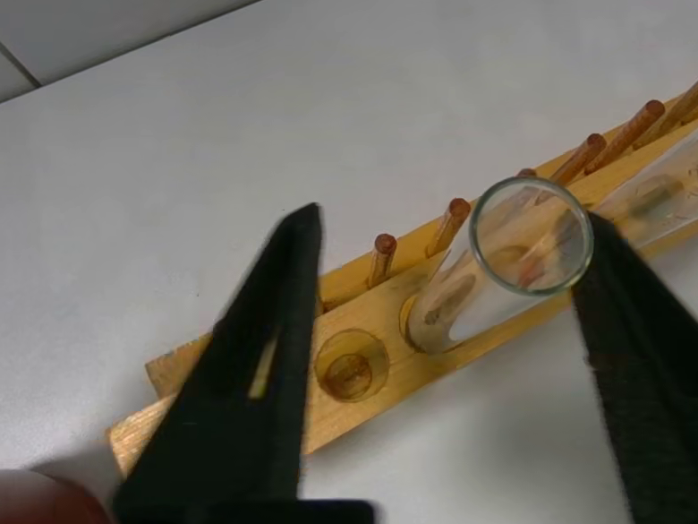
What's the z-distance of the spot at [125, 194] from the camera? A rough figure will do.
Close to 11 in.
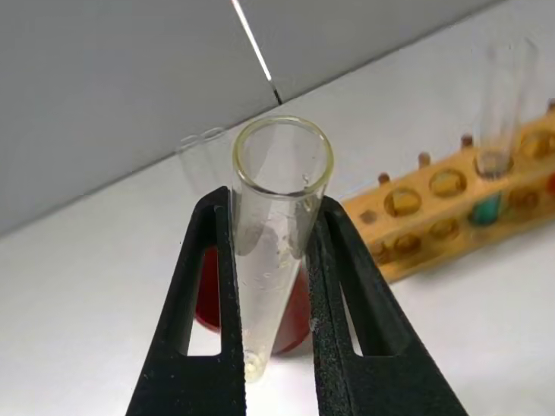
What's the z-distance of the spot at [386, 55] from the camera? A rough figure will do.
Close to 20 in.
